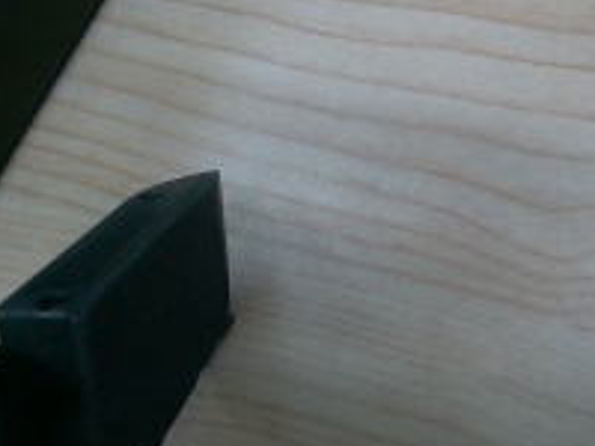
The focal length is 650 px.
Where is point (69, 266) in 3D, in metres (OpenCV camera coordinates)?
(-0.022, 0.004, 0.070)

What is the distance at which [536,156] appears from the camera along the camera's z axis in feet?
0.35

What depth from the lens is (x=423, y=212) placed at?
105 mm

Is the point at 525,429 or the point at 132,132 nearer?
the point at 525,429

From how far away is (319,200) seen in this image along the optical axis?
0.11m

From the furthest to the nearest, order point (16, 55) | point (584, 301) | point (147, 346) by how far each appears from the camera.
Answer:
point (16, 55) > point (584, 301) > point (147, 346)

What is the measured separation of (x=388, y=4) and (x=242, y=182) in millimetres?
46

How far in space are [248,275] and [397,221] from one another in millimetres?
25

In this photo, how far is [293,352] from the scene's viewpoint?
10.0 cm

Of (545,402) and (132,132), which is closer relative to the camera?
(545,402)

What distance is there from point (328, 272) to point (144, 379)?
0.127 feet

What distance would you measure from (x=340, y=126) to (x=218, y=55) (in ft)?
0.10

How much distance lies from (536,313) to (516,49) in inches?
2.02

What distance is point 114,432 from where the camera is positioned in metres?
0.07

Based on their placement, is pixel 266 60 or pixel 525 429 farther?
pixel 266 60

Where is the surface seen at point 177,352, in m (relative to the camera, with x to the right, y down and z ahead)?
(-0.013, 0.015, 0.080)

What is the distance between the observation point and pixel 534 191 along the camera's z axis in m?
0.10

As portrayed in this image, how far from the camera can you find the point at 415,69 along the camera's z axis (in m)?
0.12

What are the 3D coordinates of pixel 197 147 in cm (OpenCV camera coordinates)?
(-1.7, -1.4, 11.9)

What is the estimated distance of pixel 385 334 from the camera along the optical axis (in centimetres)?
9.9

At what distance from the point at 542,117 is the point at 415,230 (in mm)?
31

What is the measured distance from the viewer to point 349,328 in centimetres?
10.0

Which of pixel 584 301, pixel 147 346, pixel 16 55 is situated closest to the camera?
pixel 147 346
